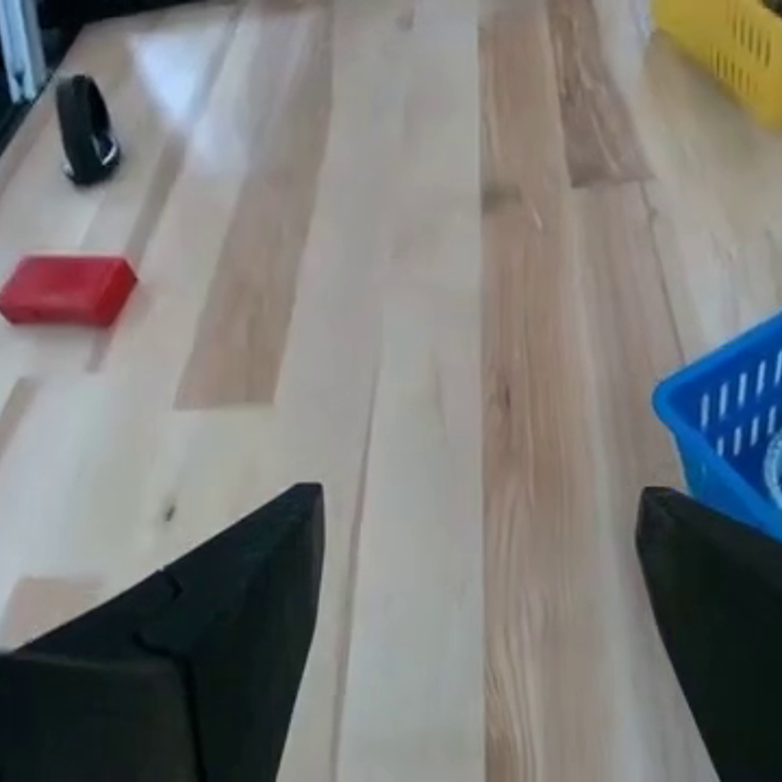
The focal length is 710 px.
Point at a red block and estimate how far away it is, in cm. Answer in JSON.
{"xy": [64, 289], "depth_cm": 34.4}
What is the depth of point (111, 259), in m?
0.350
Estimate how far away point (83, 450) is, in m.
0.301
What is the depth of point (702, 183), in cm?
32.5
